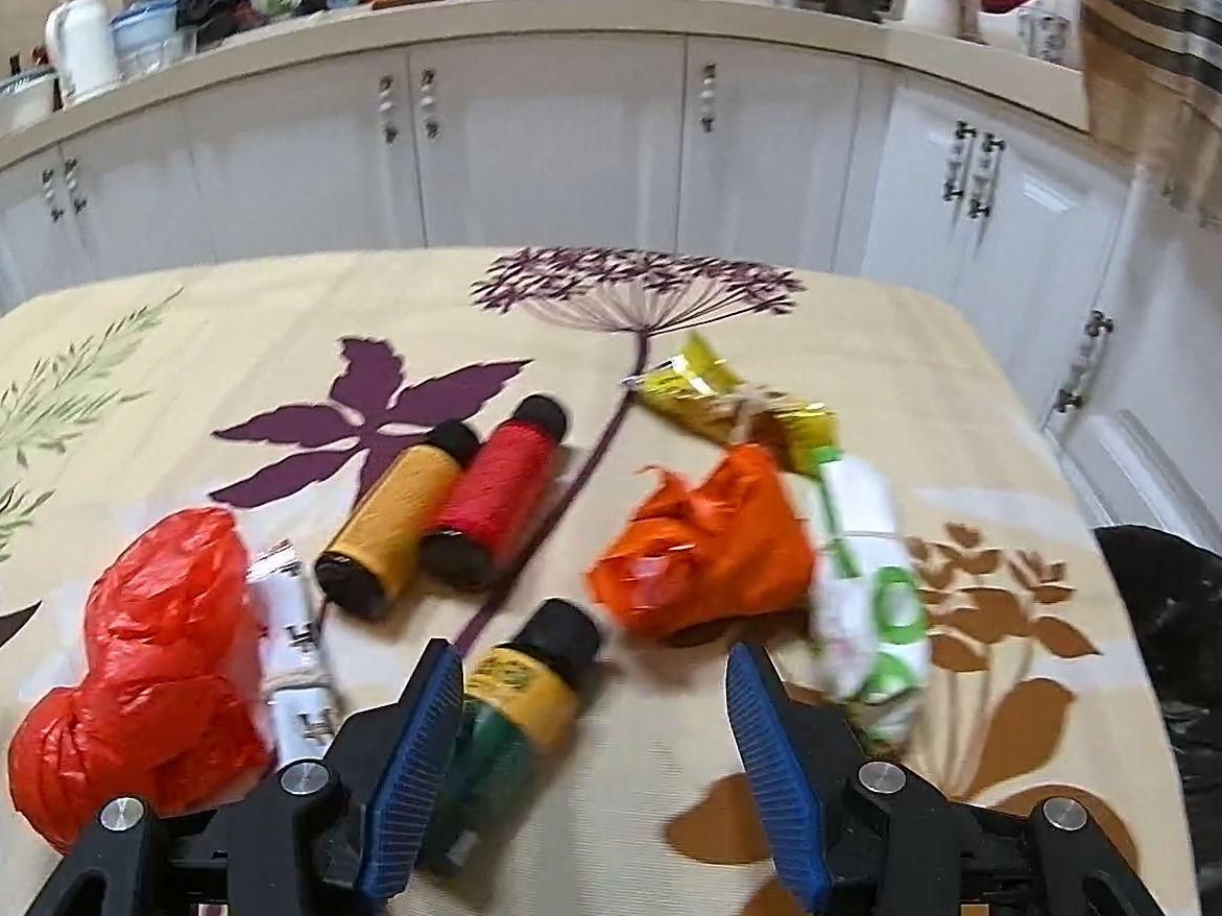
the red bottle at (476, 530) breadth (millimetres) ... 23
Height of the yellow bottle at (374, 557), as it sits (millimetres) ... 22
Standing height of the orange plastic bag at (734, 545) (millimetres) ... 36
